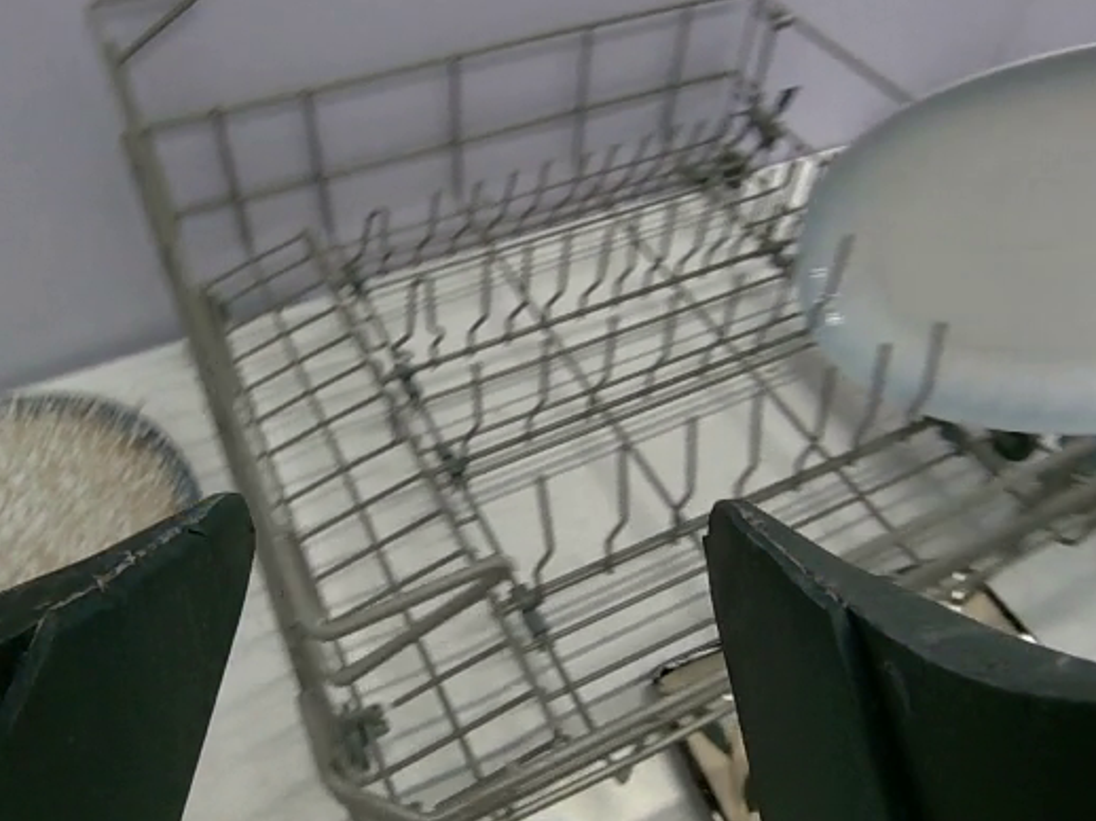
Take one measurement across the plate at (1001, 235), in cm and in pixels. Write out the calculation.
Real size ≈ 19.3 cm
Edges: (996, 70), (996, 428)
Apparent size = 428 - 70 = 358 px
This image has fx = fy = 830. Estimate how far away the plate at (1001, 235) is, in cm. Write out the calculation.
Distance = focal length × real size / apparent size = 830 × 19.3 / 358 = 44.7 cm
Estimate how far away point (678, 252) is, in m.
0.688
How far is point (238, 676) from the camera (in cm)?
46.6
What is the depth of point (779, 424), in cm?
57.5
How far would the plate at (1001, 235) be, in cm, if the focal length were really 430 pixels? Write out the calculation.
Distance = focal length × real size / apparent size = 430 × 19.3 / 358 = 23.2 cm
